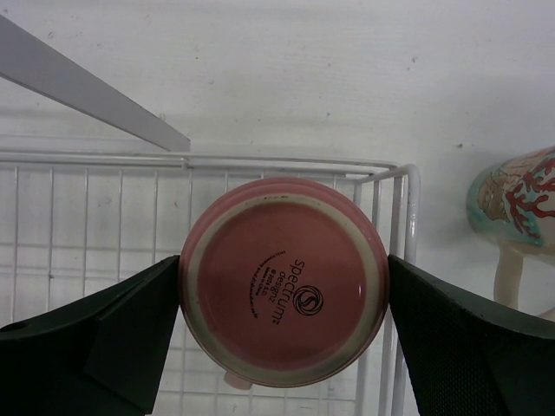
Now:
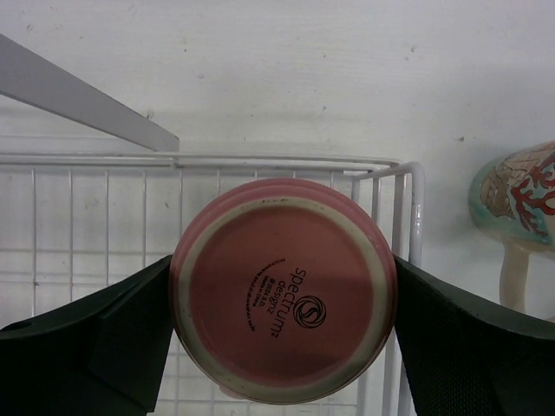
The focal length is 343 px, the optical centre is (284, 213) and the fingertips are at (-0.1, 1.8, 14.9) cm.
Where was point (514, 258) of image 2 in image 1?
[509, 261]
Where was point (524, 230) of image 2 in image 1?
[517, 233]
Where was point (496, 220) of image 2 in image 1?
[492, 224]
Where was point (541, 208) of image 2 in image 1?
[533, 211]
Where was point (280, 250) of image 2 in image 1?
[281, 243]
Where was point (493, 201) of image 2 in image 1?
[489, 205]
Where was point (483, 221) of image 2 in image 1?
[480, 225]
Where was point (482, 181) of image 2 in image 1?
[479, 186]
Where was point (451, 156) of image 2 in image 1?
[450, 162]
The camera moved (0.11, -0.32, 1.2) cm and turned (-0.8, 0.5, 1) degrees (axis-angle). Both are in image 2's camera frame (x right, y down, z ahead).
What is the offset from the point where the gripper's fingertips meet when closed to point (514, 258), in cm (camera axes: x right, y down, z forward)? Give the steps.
Same point in image 1: (509, 261)
Lens distortion: small
With the camera's turn undone = (509, 261) rotated by (0.8, -0.5, -1) degrees = (505, 252)
Disparity in x = 505 - 514 = -9 px, too small to triangulate
Depth by eye ≈ 22.4 cm
Right of the camera ≈ 15.3 cm
Down from the camera ≈ 3.0 cm
Offset = (right, down, depth) - fingertips = (15.3, 3.0, 22.4) - (-0.1, 1.8, 14.9) = (15.4, 1.2, 7.5) cm
Would closing now pinch that exact spot? no
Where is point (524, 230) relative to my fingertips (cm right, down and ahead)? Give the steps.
Same point in image 1: (517, 233)
Lens distortion: small
With the camera's turn undone = (517, 233) rotated by (0.8, -0.5, -1) degrees = (513, 224)
Disparity in x = 513 - 524 = -11 px
Pixels from centre = 513 - 284 = 229 px
Depth = (focal length · move right - pixels from centre · move ahead) / disparity = (343 · 0.11 - 229 · 1.2) / (-11) = (37.73 - 274.8) / (-11) = -237.07 / (-11) = 21.6 cm
Right of the camera ≈ 15.4 cm
Down from the camera ≈ 1.1 cm
Offset = (right, down, depth) - fingertips = (15.4, 1.1, 21.6) - (-0.1, 1.8, 14.9) = (15.5, -0.7, 6.7) cm
Would closing now pinch that exact spot? no
